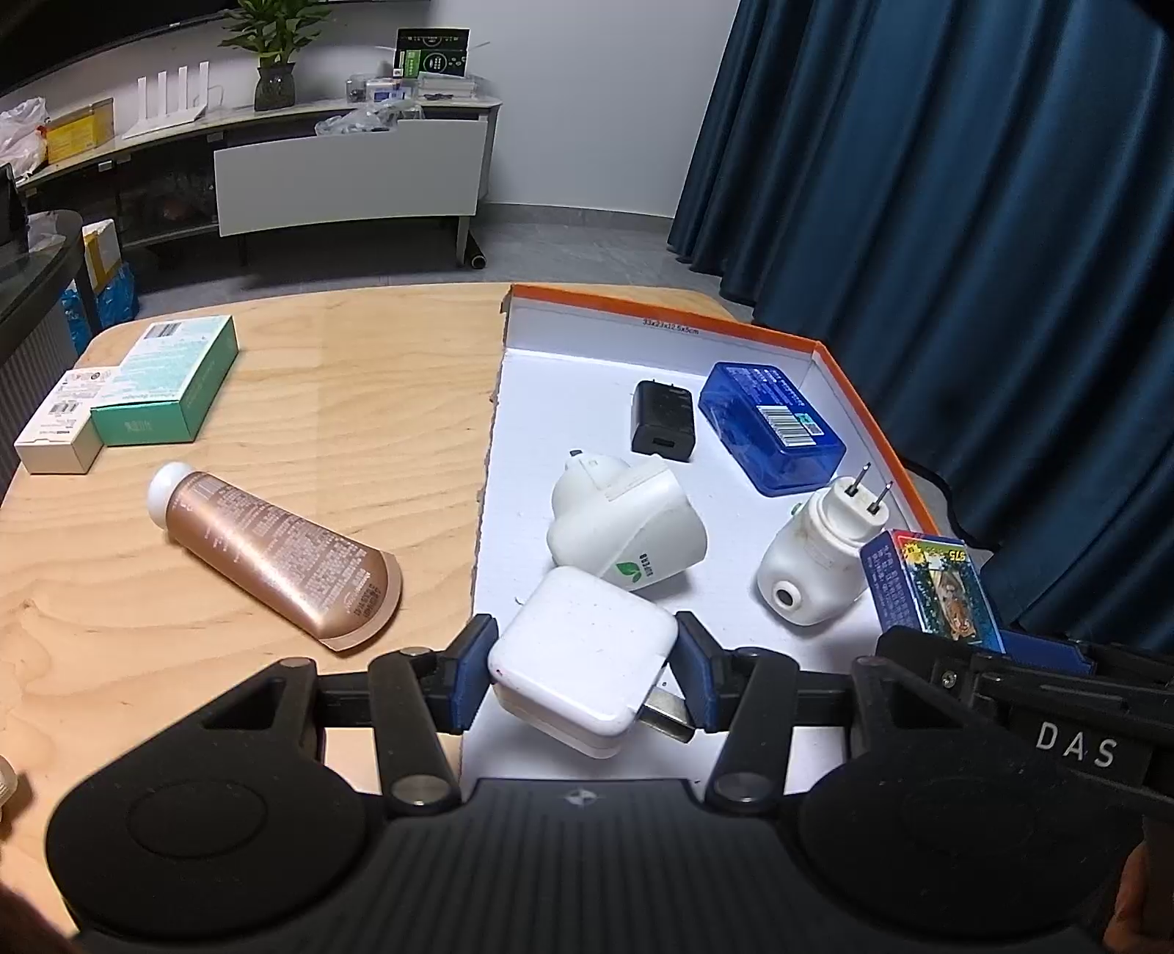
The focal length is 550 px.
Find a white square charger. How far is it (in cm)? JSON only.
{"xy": [584, 660], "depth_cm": 12.9}
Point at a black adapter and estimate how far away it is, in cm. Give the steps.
Pixel: (662, 428)
Edge pixels: (631, 417), (694, 423)
Span in the image = √((694 - 631)² + (423 - 417)²) = 63 px
Physical span ≈ 3.6 cm
Distance = focal length × physical span / span in the image = 550 × 3.6 / 63 = 31.4 cm
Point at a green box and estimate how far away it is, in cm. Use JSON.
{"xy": [174, 382], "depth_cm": 23.9}
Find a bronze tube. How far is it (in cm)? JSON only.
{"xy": [271, 558], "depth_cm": 19.3}
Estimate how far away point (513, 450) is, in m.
0.293
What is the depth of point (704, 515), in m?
0.286
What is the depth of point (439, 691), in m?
0.103
